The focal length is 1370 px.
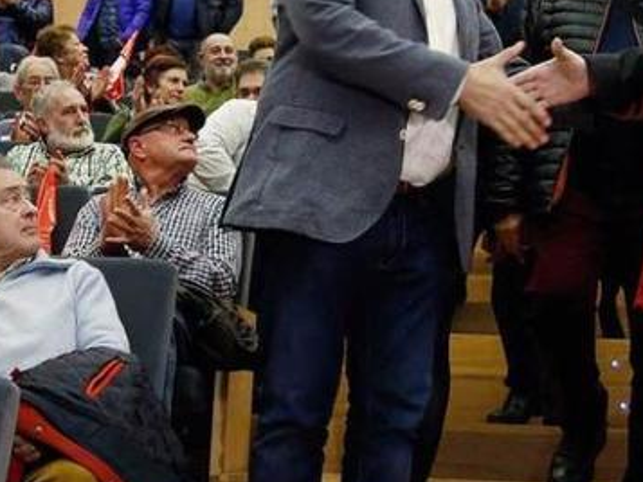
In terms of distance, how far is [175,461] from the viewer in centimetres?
208

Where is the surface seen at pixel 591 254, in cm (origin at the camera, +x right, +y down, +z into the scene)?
(49, 3, 246)

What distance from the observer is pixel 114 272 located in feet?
7.96

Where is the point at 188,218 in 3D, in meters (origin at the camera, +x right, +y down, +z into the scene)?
(-0.29, -0.05, 2.99)

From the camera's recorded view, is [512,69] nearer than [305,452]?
No

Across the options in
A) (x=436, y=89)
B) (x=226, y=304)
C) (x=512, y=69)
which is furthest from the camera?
(x=226, y=304)

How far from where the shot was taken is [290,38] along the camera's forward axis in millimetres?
2036

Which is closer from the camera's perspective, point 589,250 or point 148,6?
point 589,250

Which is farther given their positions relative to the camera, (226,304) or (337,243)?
(226,304)

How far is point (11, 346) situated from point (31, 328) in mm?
42

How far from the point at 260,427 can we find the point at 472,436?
0.98 meters

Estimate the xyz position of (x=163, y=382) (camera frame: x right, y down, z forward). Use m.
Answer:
(-0.26, 0.24, 2.35)

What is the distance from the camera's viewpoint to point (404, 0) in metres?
2.04

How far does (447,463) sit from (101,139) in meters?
2.17

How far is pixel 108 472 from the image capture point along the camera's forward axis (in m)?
2.00

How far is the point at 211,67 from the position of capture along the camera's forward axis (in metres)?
4.74

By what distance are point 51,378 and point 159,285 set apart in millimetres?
404

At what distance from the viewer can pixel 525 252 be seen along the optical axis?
252cm

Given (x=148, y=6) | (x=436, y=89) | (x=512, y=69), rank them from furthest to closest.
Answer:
1. (x=148, y=6)
2. (x=512, y=69)
3. (x=436, y=89)

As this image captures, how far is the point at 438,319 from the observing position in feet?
7.09

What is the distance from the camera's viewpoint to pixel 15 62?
6924 mm

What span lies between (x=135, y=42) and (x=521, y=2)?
167 inches

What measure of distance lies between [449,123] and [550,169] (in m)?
0.48
